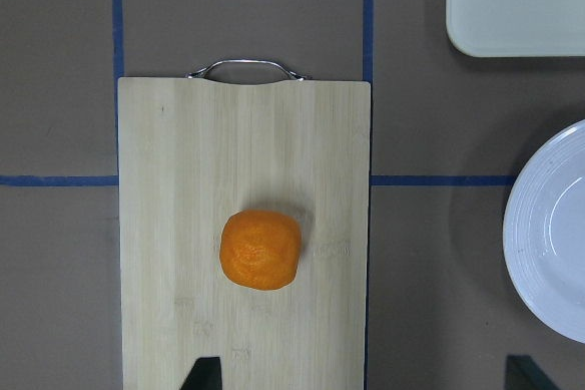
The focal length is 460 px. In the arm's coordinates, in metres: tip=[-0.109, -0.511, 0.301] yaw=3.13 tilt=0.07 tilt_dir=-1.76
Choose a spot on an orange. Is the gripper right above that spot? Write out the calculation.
Orange: pixel (258, 240)
Spot straight below the gripper: (334, 246)
Gap right in the image ≈ -0.066 m
Gap up in the image ≈ 0.015 m
Image right, in the arm's axes = (cos(yaw), sin(yaw)) = (cos(3.13), sin(3.13)) = (-1.000, 0.012)
Image up, in the arm's axes = (-sin(yaw), cos(yaw)) = (-0.012, -1.000)
Move = gap right × image right + gap up × image up = -0.066 × (-1.000, 0.012) + 0.015 × (-0.012, -1.000) = (0.066, -0.016) m
Target = tip + move = (-0.109, -0.511) + (0.066, -0.016) = (-0.043, -0.527) m
Distance to move = √(0.066² + (-0.016)²) = 0.068 m
Lined up (within 0.02 m)? 0.068 ≥ 0.02, so no
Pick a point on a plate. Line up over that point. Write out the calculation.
Plate: pixel (573, 212)
Spot straight below the gripper: (334, 246)
Gap right in the image ≈ 0.236 m
Gap up in the image ≈ 0.029 m
Image right, in the arm's axes = (cos(yaw), sin(yaw)) = (cos(3.13), sin(3.13)) = (-1.000, 0.012)
Image up, in the arm's axes = (-sin(yaw), cos(yaw)) = (-0.012, -1.000)
Move = gap right × image right + gap up × image up = 0.236 × (-1.000, 0.012) + 0.029 × (-0.012, -1.000) = (-0.236, -0.026) m
Target = tip + move = (-0.109, -0.511) + (-0.236, -0.026) = (-0.345, -0.537) m
Distance to move = √((-0.236)² + (-0.026)²) = 0.237 m
Lined up already (within 0.02 m)? 0.237 ≥ 0.02, so no
